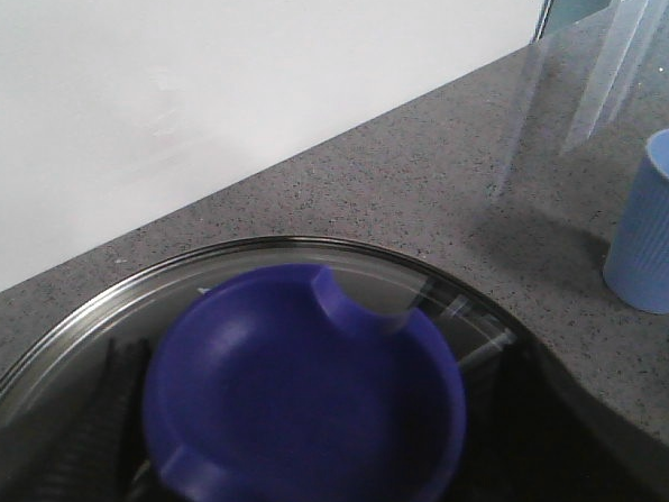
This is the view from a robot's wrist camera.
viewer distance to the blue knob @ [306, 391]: 12 cm
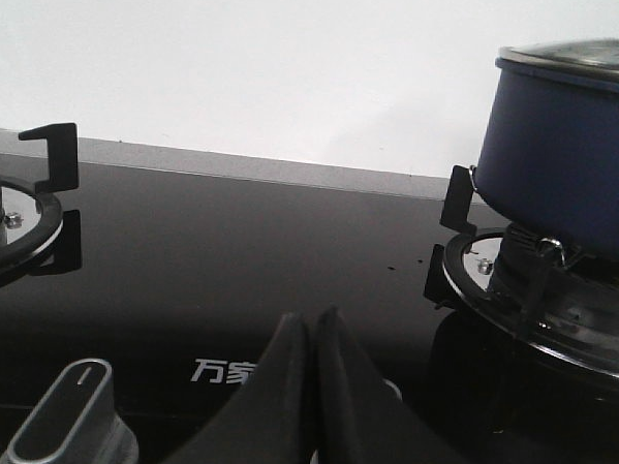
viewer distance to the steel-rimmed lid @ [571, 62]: 24 cm
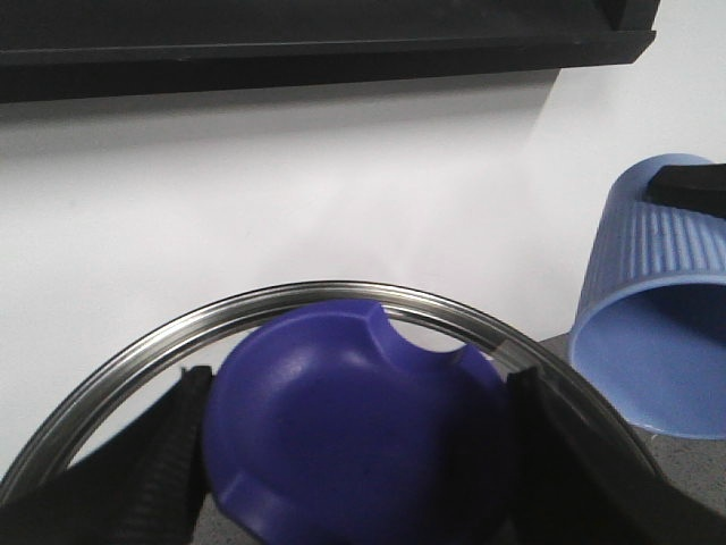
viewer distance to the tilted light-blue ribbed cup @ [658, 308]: 26 cm
